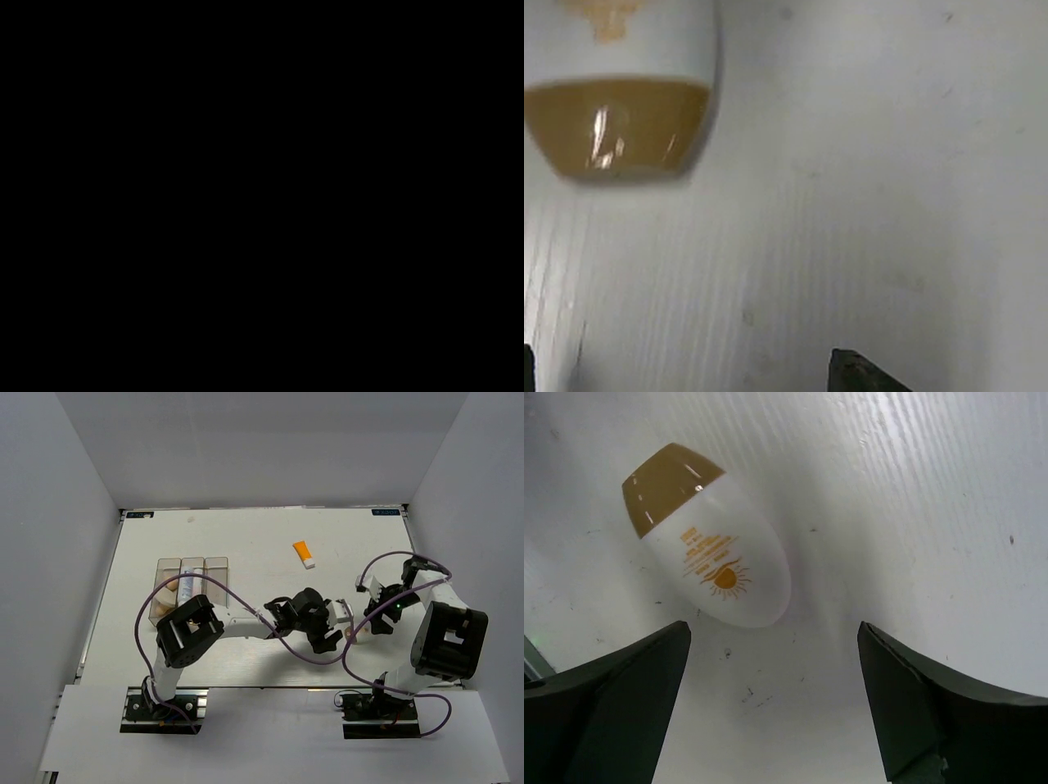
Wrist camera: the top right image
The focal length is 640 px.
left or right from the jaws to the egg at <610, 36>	left
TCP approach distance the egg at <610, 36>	8.2 centimeters
